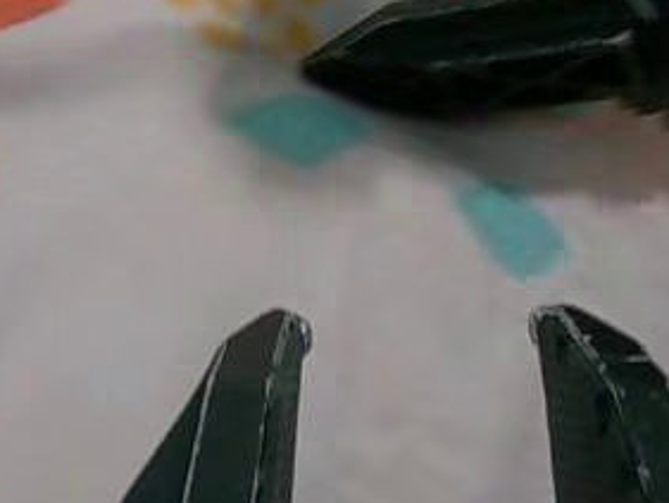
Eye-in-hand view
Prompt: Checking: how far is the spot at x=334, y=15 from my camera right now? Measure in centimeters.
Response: 20cm

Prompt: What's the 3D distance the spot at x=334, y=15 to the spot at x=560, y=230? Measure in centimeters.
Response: 6cm

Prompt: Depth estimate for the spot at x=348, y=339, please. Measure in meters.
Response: 0.16m

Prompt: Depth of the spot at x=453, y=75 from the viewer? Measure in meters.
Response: 0.19m

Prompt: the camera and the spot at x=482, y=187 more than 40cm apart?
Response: nope

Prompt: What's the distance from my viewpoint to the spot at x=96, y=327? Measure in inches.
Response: 6in

